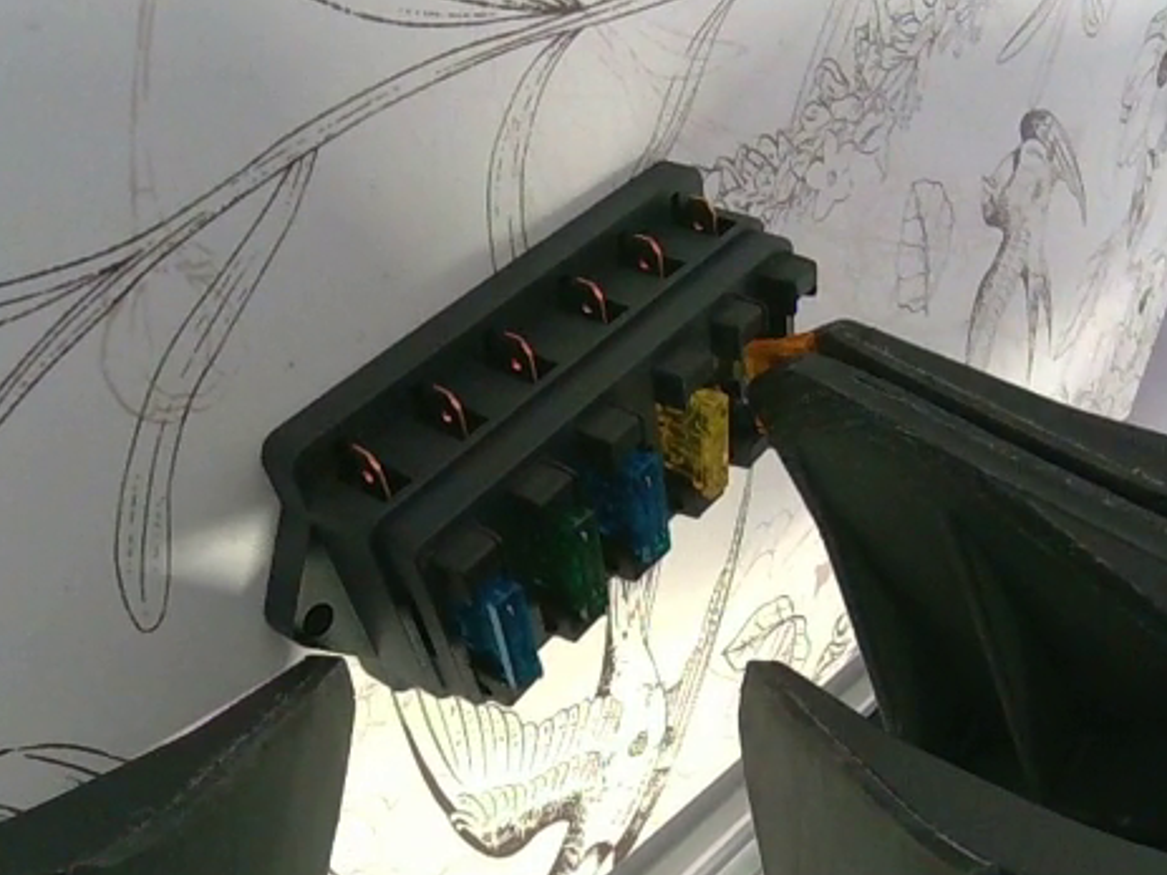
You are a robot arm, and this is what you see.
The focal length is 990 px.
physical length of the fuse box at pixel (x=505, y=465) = 0.103 m
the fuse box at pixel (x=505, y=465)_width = 0.050 m
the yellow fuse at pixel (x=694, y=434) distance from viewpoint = 0.159 m
